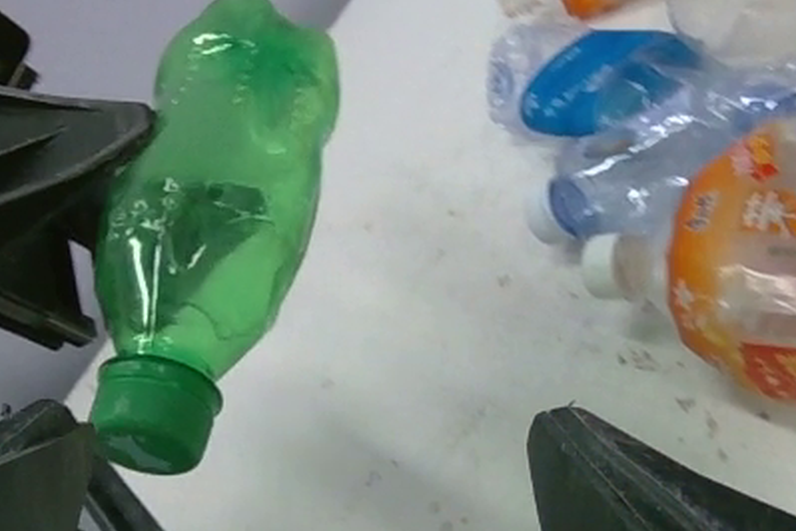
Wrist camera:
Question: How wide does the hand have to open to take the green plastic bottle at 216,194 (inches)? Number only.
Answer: 2.2

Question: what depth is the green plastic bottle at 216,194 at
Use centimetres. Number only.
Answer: 23.7

